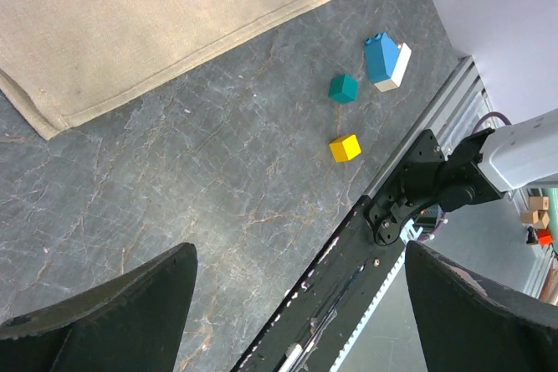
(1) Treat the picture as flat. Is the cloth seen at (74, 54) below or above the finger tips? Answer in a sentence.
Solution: In the picture, the cloth seen at (74, 54) is above the finger tips.
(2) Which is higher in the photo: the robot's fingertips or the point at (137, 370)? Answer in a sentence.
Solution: In the photo, the robot's fingertips appear higher than the point at (137, 370).
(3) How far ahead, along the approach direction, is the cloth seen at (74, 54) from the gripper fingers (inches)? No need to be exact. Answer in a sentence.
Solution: Only counting the approach direction, the cloth seen at (74, 54) is forward of the fingertip plane by 8 in.
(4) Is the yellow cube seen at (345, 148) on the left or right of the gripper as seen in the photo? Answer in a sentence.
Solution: The lateral correction needed for the yellow cube seen at (345, 148) is to the right.
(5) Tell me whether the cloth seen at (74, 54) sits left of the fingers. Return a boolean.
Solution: True
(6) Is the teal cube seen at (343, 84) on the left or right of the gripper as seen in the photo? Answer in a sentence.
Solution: To reach the teal cube seen at (343, 84), the hand has to go right.
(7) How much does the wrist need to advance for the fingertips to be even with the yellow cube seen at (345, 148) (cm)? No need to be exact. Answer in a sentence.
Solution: The forward offset of the yellow cube seen at (345, 148) from the gripper's fingertips along the gripper's axis is 25 cm.
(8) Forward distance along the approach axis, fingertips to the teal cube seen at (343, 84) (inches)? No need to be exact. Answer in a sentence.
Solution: For the fingertips to be even with the teal cube seen at (343, 84), the arm must advance 12 in.
